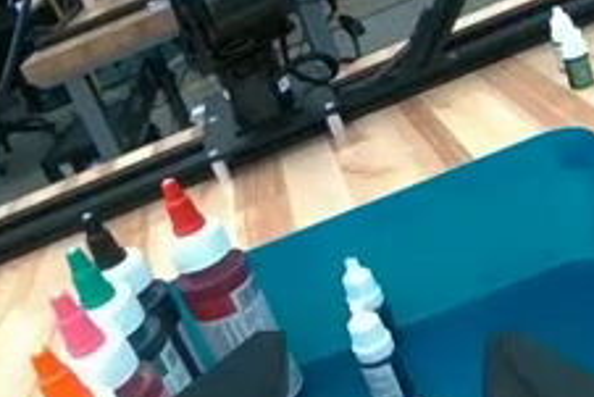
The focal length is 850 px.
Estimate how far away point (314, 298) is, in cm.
43.1
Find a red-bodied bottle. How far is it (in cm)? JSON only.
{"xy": [229, 306], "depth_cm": 38.8}
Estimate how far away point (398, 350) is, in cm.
39.1
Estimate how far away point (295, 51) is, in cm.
77.0
